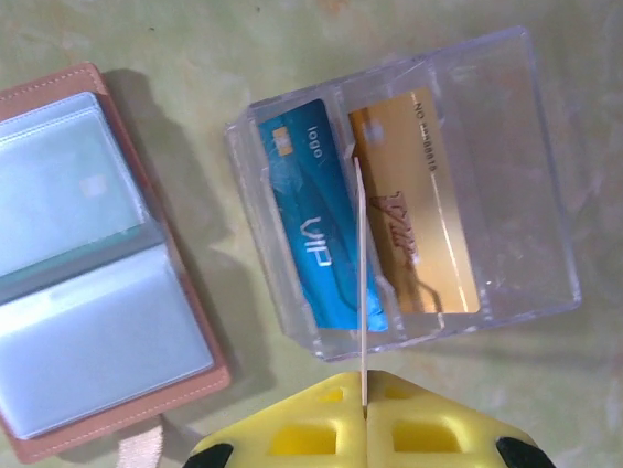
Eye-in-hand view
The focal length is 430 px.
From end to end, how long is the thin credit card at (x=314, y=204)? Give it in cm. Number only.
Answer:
9.3
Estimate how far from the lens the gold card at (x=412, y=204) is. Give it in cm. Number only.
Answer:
16.5
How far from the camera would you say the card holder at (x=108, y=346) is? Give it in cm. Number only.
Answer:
19.2
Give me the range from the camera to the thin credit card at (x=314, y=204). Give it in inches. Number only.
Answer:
6.8
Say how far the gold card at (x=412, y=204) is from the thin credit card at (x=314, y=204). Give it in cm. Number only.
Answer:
3.9
